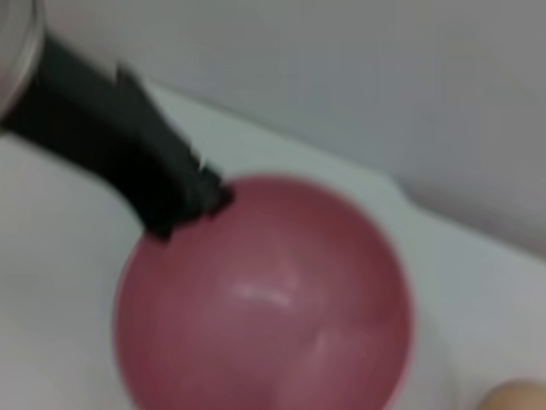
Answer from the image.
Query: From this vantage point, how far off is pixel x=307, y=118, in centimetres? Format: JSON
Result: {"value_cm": 58.0}
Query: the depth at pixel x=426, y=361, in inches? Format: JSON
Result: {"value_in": 15.9}
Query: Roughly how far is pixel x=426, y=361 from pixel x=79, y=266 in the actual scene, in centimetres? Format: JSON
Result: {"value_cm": 28.4}
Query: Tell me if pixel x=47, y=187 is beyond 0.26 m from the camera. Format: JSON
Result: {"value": true}
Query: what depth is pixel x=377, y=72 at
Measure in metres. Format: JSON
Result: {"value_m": 0.499}
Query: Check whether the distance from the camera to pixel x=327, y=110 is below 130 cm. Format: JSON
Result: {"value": true}
